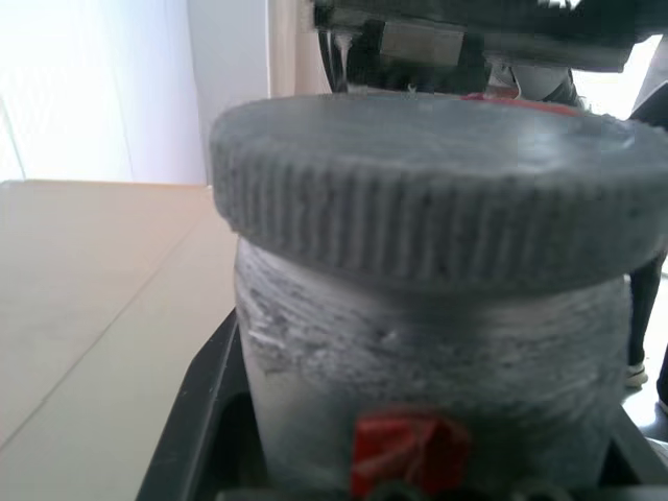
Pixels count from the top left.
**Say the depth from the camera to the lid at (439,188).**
0.048 metres

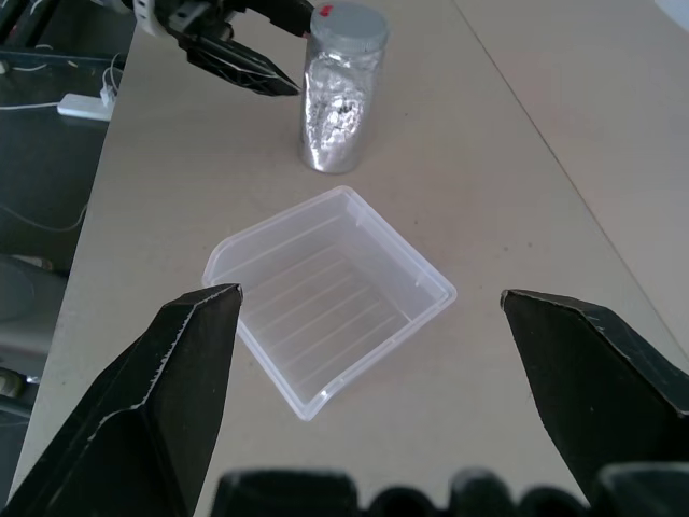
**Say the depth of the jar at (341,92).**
0.289 metres

